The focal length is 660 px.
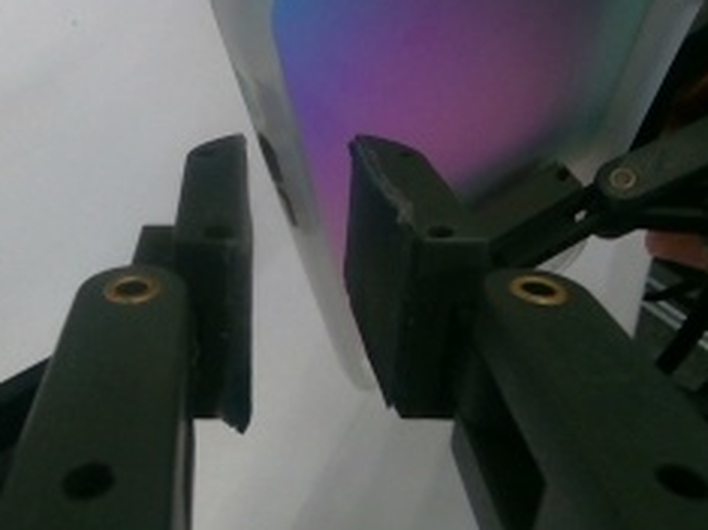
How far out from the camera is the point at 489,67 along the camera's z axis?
0.517 ft

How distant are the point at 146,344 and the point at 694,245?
0.456ft

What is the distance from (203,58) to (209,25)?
0.098 feet

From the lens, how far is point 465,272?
8.9cm

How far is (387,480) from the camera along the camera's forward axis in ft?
0.900

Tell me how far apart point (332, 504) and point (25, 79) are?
0.794 ft

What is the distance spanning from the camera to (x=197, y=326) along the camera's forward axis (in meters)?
0.088

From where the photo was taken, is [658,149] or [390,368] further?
[658,149]

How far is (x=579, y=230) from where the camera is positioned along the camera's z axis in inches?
6.28

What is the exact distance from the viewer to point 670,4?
17.1cm

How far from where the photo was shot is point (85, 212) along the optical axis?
277 mm

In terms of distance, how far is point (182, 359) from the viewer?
69 mm

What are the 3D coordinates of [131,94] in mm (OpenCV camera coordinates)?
(-114, -87, 321)

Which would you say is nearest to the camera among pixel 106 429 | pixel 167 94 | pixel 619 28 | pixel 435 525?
pixel 106 429

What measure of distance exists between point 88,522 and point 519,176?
158mm

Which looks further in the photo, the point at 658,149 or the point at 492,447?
the point at 658,149

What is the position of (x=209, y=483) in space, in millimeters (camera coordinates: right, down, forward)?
(-55, 82, 242)

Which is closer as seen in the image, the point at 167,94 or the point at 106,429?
the point at 106,429

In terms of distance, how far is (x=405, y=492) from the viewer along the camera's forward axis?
275mm

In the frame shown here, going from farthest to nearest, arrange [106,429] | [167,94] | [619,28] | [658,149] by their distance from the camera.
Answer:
[167,94] → [619,28] → [658,149] → [106,429]

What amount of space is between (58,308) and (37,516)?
0.221m

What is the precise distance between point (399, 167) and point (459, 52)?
5.6 cm

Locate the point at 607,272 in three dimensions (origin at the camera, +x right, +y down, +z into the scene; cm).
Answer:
(13.9, 0.4, 38.9)
